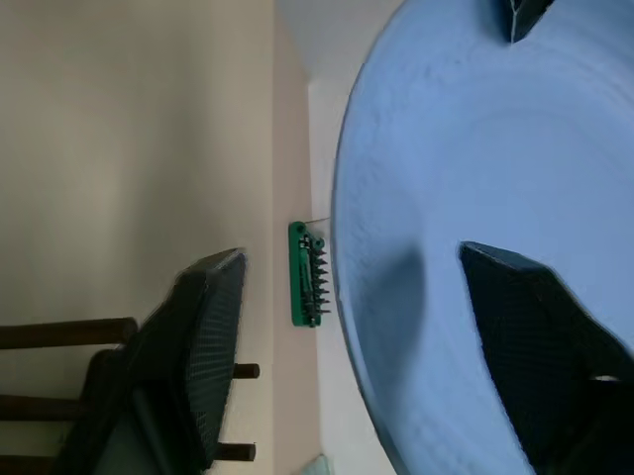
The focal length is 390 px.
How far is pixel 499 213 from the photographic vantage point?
12.9cm

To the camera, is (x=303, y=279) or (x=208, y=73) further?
(x=303, y=279)

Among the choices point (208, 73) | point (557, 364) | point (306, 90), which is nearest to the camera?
point (557, 364)

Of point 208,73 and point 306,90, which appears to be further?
point 306,90

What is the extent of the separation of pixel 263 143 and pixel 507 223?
1.316ft

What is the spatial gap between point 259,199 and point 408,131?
36.2 cm

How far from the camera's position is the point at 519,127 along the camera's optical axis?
0.140m

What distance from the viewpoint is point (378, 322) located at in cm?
9.2

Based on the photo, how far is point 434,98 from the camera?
120mm

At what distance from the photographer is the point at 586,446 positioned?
2.40 inches

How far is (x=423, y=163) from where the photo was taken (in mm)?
117

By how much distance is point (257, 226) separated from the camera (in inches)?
17.64

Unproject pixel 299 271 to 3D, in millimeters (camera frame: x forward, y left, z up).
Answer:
(556, 17, -49)

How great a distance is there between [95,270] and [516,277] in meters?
0.215

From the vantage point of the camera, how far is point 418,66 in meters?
0.113

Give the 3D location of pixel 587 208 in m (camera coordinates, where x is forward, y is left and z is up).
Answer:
(0.144, -0.103, 0.011)

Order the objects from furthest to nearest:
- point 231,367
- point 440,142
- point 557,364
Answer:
point 440,142
point 231,367
point 557,364

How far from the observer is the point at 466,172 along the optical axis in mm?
127

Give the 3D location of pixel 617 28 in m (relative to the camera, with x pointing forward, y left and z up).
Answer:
(0.145, -0.114, 0.078)

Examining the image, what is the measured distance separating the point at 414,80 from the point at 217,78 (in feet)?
1.043

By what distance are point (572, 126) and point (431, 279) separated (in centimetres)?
9.5

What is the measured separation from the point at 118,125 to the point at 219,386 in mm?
219
